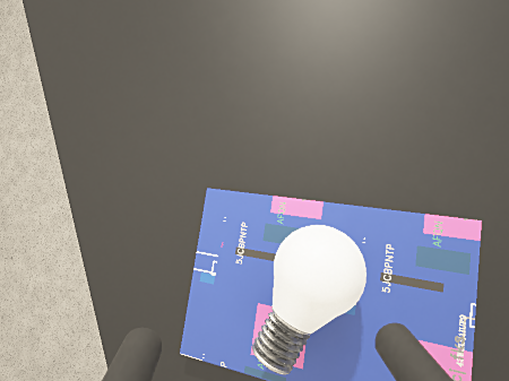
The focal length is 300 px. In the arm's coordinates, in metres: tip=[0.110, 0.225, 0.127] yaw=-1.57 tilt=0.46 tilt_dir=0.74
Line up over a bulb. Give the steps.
Bulb: pixel (308, 292)
Where the gripper would land: (295, 299)
Offset right in the image: about 0.007 m
Offset up in the image: about 0.004 m
Image right, in the arm's axes = (cos(yaw), sin(yaw)) = (cos(-1.57), sin(-1.57)) = (0.001, -1.000)
Image up, in the arm's axes = (-sin(yaw), cos(yaw)) = (1.000, 0.001)
Move = offset right * image right + offset up * image up = 0.007 * (0.001, -1.000) + 0.004 * (1.000, 0.001) = (0.004, -0.007) m
Goal = tip + move = (0.110, 0.225) + (0.004, -0.007) = (0.114, 0.218) m
Distance to move = sqrt(0.004^2 + (-0.007)^2) = 0.008 m
Lined up to begin with (within 0.02 m)? 0.008 < 0.02, so yes
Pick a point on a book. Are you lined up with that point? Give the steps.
Book: pixel (342, 353)
Where the gripper would land: (295, 299)
Offset right in the image: about 0.022 m
Offset up in the image: about -0.039 m
Image right, in the arm's axes = (cos(yaw), sin(yaw)) = (cos(-1.57), sin(-1.57)) = (0.001, -1.000)
Image up, in the arm's axes = (-sin(yaw), cos(yaw)) = (1.000, 0.001)
Move = offset right * image right + offset up * image up = 0.022 * (0.001, -1.000) + (-0.039) * (1.000, 0.001) = (-0.039, -0.022) m
Goal = tip + move = (0.110, 0.225) + (-0.039, -0.022) = (0.071, 0.203) m
Distance to move = sqrt((-0.039)^2 + (-0.022)^2) = 0.045 m
Lined up (within 0.02 m)? 0.045 >= 0.02, so no
